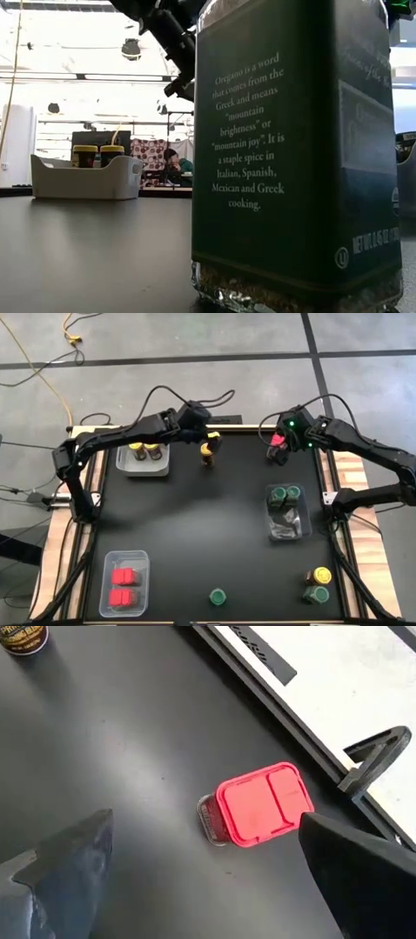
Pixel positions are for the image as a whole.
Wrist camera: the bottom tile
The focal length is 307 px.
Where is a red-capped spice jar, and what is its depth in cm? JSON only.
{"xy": [252, 807], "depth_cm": 21.1}
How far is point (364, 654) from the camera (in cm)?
129.9
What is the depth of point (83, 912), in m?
0.084
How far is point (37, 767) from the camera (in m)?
0.282
